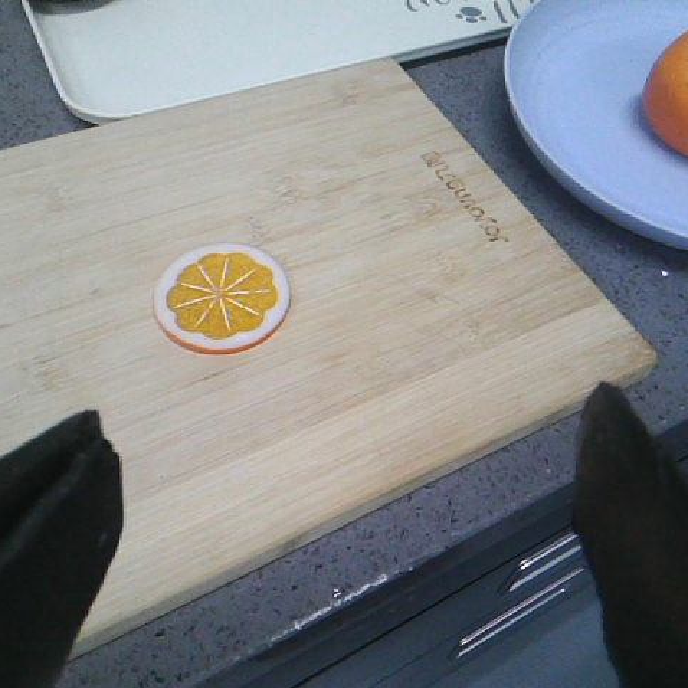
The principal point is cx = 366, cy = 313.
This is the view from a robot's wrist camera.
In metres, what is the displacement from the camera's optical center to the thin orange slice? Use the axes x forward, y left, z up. 0.303, 0.061, 0.008
